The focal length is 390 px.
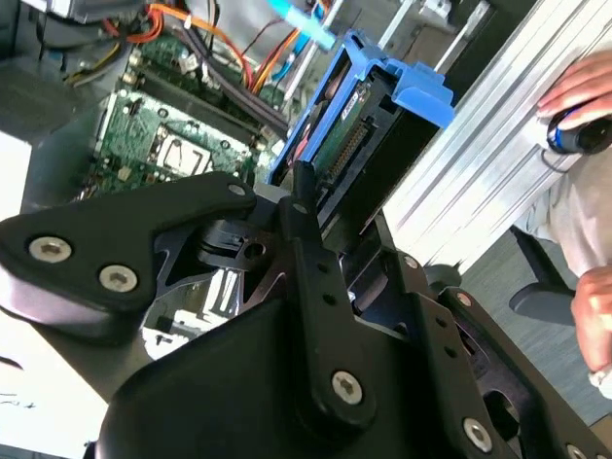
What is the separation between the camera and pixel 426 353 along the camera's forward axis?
0.275ft

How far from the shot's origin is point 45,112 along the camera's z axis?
332mm

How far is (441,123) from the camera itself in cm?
11.9

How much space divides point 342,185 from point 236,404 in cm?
8.9

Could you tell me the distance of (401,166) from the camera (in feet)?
0.427

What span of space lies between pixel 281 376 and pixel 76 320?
3.6 centimetres

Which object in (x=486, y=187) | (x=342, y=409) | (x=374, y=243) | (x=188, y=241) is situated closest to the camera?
(x=342, y=409)

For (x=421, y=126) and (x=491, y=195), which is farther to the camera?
(x=491, y=195)

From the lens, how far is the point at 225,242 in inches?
4.25

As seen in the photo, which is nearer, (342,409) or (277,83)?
(342,409)

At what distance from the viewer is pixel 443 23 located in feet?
0.862

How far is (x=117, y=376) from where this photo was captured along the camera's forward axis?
0.064 m

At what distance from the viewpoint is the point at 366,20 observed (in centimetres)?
38.4

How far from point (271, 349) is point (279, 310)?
1.1cm

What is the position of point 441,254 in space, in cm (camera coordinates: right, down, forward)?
(19.5, 3.6, 55.6)

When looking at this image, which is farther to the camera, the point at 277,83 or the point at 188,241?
the point at 277,83

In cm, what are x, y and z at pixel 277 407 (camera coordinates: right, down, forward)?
(-0.5, 3.0, 6.4)

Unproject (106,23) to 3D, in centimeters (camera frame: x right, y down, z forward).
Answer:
(-17.7, -18.3, 33.7)

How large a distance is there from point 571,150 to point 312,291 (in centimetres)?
46.9

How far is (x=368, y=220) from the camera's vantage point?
14.0 centimetres

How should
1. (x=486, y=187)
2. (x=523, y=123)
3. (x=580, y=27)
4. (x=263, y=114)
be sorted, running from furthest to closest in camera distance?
(x=486, y=187)
(x=523, y=123)
(x=580, y=27)
(x=263, y=114)

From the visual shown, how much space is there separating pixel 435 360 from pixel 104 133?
458 mm

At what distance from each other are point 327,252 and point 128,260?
47 millimetres
